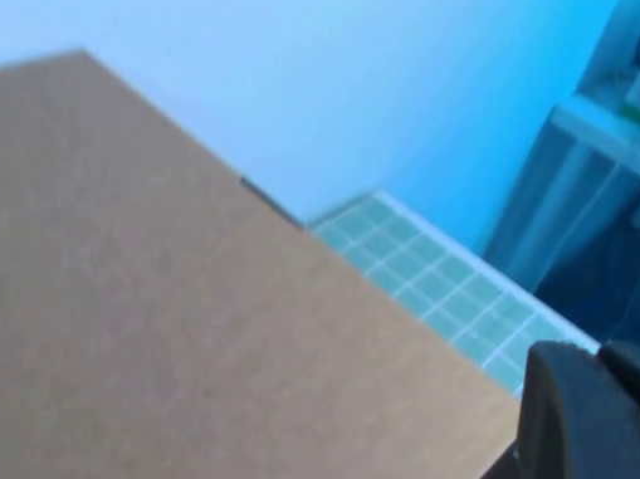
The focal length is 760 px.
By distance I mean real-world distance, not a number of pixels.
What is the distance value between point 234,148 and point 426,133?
345 millimetres

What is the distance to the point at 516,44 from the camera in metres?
0.999

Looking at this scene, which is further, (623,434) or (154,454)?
(154,454)

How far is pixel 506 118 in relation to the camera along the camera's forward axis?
3.679 feet

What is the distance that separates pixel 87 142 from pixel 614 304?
148.0cm

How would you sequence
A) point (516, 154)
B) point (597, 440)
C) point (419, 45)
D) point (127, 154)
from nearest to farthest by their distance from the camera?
point (597, 440)
point (127, 154)
point (419, 45)
point (516, 154)

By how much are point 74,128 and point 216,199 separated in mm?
100

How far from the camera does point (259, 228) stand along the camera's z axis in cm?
43.6

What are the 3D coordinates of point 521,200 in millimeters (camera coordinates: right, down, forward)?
(364, -71, 1400)

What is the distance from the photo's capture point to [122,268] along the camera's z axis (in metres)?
0.385

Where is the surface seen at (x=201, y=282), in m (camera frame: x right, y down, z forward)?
(-0.061, 0.022, 0.393)

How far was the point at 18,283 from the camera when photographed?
36.2 cm

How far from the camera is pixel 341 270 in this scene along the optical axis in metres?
0.425

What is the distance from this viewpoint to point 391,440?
34.7cm

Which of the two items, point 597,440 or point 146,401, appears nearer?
point 597,440

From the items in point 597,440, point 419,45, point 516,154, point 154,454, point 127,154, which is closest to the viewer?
point 597,440

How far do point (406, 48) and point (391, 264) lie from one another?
0.234m

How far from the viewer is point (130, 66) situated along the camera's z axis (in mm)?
557

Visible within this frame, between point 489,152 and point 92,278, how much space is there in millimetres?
873

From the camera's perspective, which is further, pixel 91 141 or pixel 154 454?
pixel 91 141

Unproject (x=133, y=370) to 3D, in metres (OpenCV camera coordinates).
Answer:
(-0.084, 0.059, 0.342)

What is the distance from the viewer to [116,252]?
392mm

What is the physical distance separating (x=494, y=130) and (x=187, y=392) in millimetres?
864
